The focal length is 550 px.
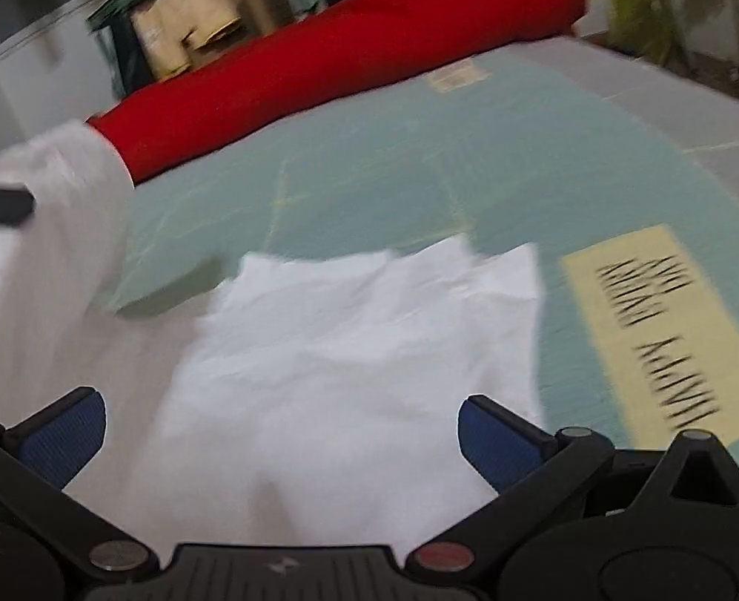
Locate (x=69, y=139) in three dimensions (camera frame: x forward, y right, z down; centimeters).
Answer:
(29.2, -18.4, -9.9)

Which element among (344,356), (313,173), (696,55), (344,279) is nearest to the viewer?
(344,356)

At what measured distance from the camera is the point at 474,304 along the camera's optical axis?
288mm

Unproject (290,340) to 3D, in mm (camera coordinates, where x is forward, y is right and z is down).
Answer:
(317, -46, 23)

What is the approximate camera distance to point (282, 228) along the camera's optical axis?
1.519ft

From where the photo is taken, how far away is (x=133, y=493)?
251 millimetres

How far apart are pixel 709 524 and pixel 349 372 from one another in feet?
0.751

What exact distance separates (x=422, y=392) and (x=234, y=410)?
0.100 meters

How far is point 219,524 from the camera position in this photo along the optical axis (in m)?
0.225

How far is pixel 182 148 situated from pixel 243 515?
2.278 ft

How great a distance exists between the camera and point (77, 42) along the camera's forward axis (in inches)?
74.83

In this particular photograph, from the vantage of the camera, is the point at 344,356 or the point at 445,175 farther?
the point at 445,175

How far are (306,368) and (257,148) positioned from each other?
482mm

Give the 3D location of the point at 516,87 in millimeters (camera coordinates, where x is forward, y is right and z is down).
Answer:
(577, 173, -237)

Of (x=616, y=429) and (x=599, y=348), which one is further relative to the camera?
(x=599, y=348)

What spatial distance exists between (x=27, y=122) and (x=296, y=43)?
1.954 m

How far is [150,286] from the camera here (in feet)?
1.510

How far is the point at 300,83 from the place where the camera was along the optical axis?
770 mm

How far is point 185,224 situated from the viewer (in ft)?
1.828

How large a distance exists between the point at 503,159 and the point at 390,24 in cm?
45.0

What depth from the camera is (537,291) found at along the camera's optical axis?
0.290 metres

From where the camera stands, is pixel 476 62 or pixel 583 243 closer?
pixel 583 243

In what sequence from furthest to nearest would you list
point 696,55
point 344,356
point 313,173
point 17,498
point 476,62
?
point 696,55, point 476,62, point 313,173, point 344,356, point 17,498
